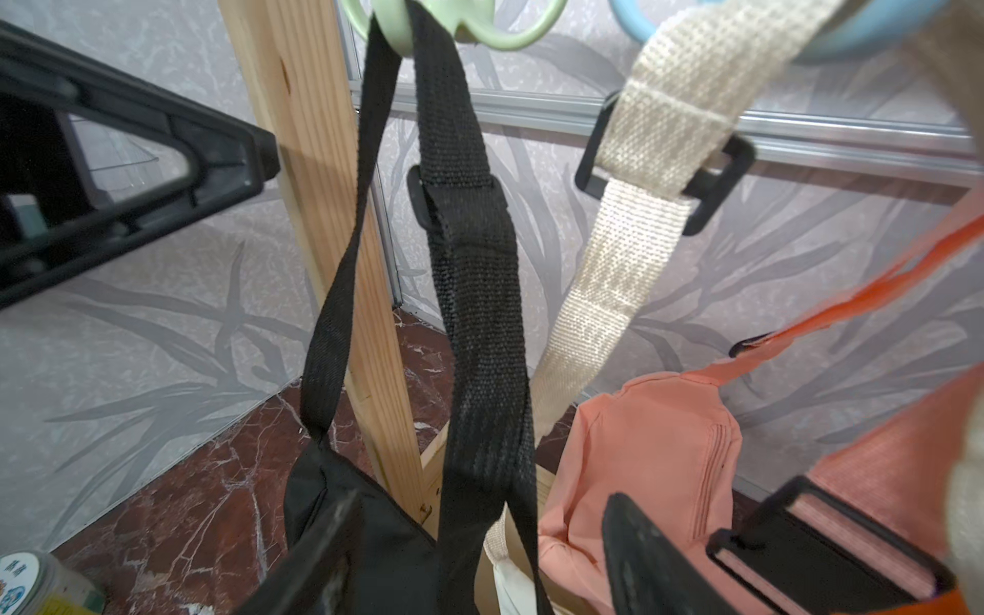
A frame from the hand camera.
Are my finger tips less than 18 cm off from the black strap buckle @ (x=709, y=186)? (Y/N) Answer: Y
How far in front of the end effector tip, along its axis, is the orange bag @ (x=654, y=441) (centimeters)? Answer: 20.5 cm or so.
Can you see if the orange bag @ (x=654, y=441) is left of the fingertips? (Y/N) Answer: N
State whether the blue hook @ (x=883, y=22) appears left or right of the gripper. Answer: I'd say right.
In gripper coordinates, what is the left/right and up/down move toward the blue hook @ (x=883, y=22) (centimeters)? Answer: Move 6.4 cm right and 10.1 cm up.
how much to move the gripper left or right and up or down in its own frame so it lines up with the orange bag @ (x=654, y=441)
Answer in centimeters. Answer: You'd move 17.9 cm right and 18.8 cm down.
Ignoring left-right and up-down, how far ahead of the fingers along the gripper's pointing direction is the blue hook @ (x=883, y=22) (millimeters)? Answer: About 6 mm.
